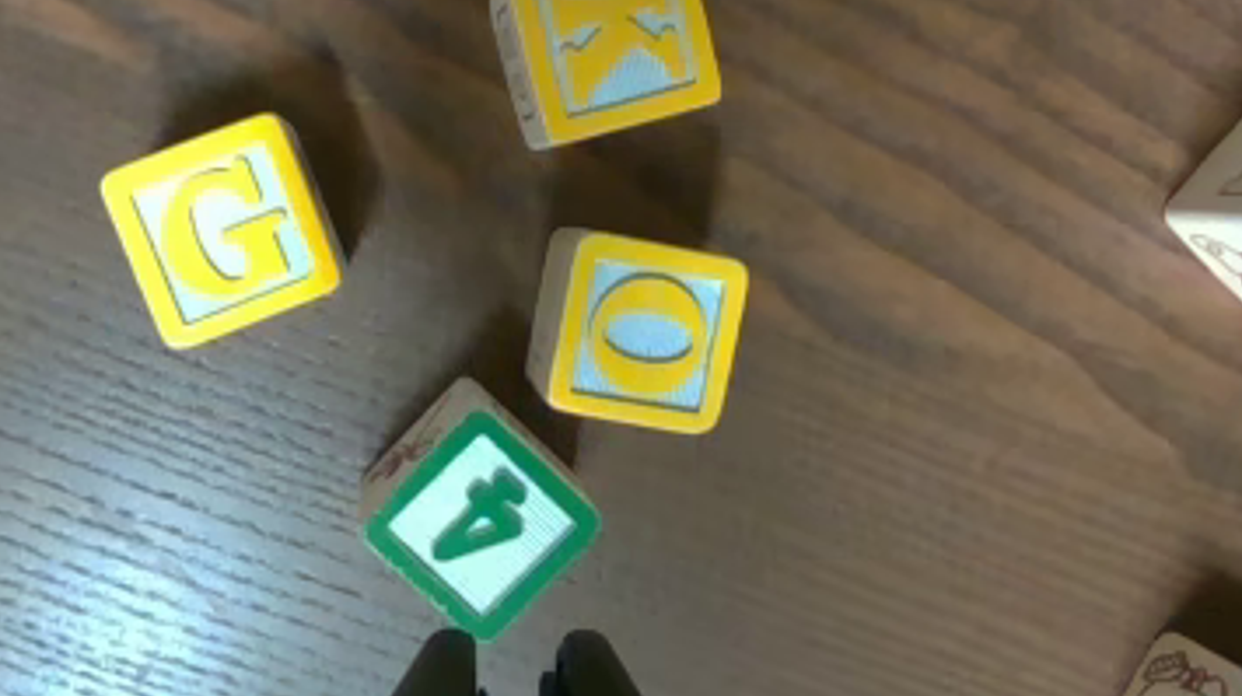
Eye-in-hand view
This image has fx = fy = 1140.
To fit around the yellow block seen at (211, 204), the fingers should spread 3.0 cm.
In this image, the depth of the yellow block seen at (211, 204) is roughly 17.8 cm.
